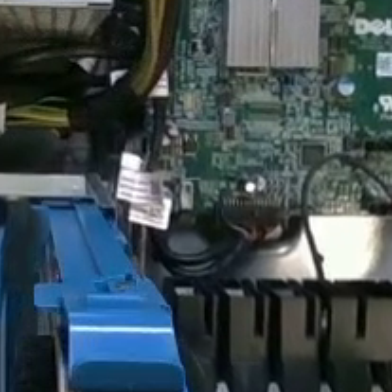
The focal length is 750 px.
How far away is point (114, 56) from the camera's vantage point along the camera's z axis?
28.8 cm

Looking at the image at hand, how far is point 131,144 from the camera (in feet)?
1.045

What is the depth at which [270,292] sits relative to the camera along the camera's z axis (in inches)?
12.64

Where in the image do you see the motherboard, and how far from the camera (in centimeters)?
[390, 103], 38.9 centimeters

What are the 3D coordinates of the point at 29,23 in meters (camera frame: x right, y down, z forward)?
(-0.057, -0.060, 0.251)

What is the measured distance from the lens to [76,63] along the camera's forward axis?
335mm

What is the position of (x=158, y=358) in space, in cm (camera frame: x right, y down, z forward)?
(-0.7, 2.7, 12.6)

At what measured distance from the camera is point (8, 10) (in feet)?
0.719

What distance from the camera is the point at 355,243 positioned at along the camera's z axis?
407 mm

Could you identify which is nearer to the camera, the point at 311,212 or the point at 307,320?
the point at 307,320

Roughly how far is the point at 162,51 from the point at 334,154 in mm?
128

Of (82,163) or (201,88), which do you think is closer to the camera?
(82,163)

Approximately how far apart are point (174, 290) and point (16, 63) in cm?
11.4

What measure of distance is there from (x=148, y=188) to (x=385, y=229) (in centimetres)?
15.4

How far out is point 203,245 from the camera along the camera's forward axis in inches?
15.17

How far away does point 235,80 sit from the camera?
0.373 m

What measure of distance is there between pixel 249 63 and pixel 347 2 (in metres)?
0.060

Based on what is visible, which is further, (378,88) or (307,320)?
(378,88)
